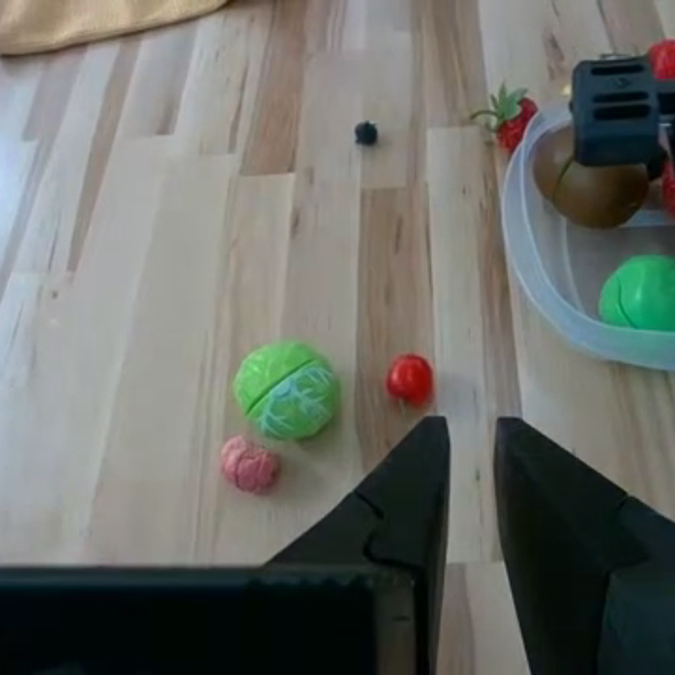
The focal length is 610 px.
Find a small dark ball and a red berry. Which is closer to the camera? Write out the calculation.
Small dark ball: pixel (366, 134), depth: about 39.6 cm
Red berry: pixel (407, 381), depth: about 31.1 cm
Compare the depths: 31.1 < 39.6
Answer: red berry
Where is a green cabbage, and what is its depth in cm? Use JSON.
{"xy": [284, 390], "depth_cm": 29.1}
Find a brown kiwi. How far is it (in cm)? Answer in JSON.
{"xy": [591, 188], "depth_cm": 31.6}
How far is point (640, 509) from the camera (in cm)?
7.2
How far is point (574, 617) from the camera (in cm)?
6.9
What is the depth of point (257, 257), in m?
0.367
